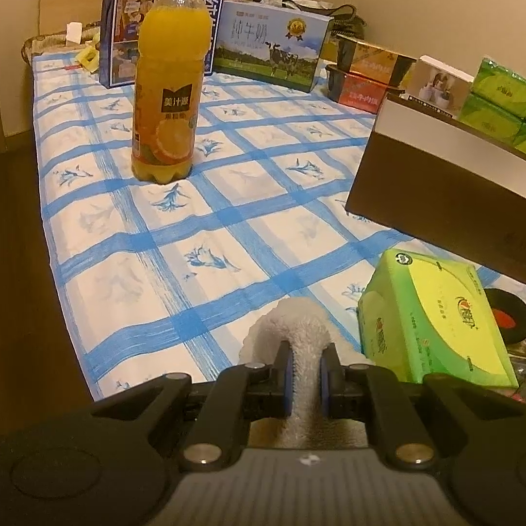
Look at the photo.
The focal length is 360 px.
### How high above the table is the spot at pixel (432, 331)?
Its height is 8.0 centimeters.

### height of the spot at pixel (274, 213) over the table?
It's 0.0 centimeters up.

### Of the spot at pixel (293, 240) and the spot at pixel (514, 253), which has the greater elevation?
The spot at pixel (514, 253) is higher.

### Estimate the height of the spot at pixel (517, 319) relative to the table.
Its height is 3.5 centimeters.

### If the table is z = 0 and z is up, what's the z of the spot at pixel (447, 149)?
It's 5.8 centimeters up.

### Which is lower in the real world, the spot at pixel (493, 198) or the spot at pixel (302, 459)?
It's the spot at pixel (493, 198).

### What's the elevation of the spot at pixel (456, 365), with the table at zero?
It's 8.0 centimeters up.

